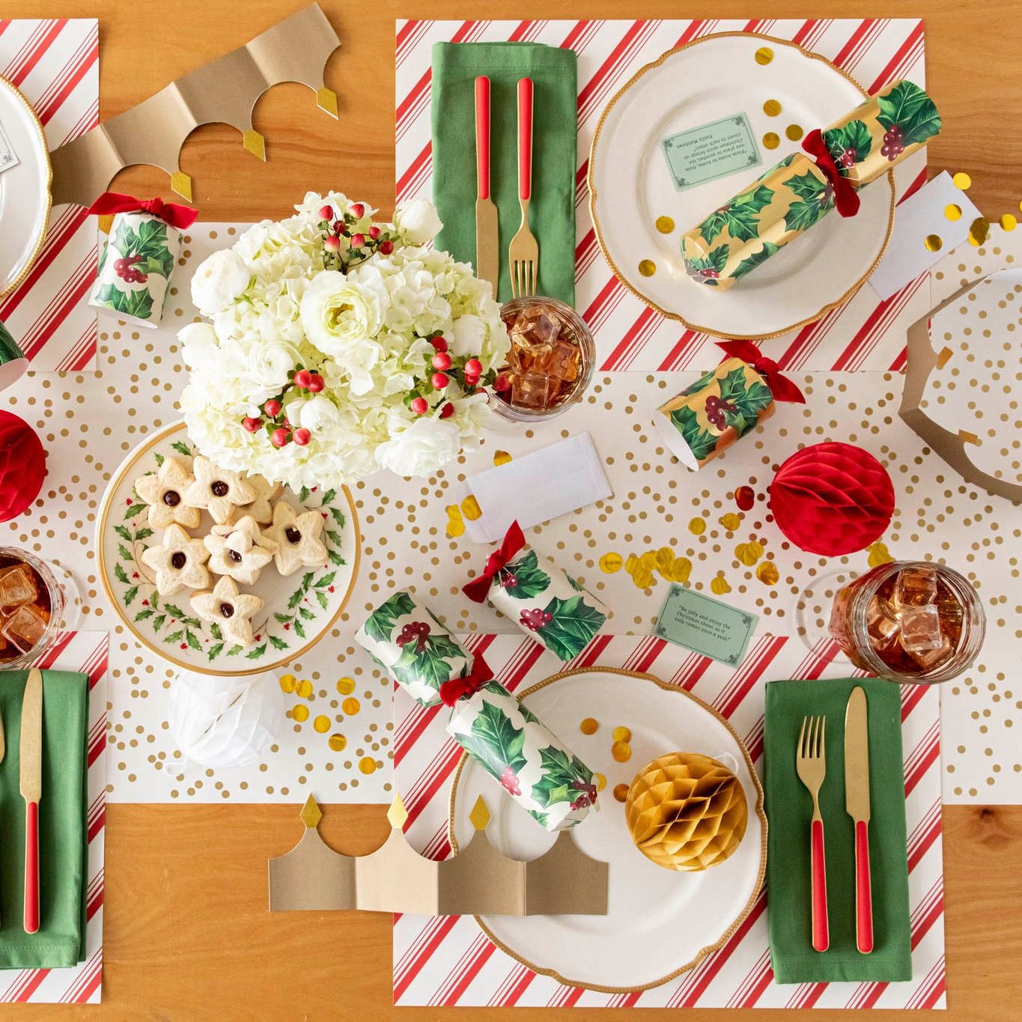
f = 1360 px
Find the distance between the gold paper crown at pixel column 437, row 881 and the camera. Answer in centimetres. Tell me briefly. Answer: Close to 112.0 cm.
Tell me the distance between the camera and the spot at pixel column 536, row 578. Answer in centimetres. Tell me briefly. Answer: Estimated at 109.3 cm.
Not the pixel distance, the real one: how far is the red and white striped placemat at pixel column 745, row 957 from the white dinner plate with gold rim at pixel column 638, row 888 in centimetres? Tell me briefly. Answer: Approximately 11.1 cm.
